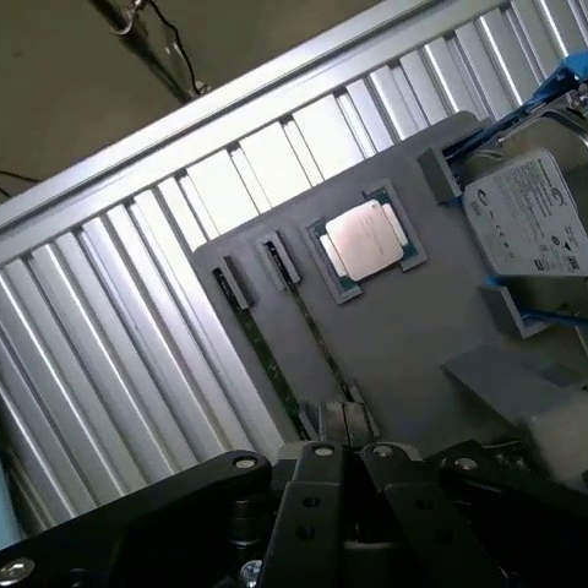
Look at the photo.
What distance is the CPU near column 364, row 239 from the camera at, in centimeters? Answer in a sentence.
The CPU near column 364, row 239 has a depth from the camera of 30 cm.
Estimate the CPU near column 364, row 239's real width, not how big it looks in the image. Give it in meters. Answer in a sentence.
The real width of the CPU near column 364, row 239 is roughly 0.05 m.
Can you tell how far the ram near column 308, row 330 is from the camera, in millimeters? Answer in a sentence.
The camera is separated from the ram near column 308, row 330 by 321 mm.
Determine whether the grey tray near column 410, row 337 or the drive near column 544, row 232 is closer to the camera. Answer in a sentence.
For the grey tray near column 410, row 337 versus the drive near column 544, row 232, closer to the camera is the drive.
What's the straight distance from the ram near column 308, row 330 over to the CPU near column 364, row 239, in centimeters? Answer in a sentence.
The real-world distance between the ram near column 308, row 330 and the CPU near column 364, row 239 is approximately 7 cm.
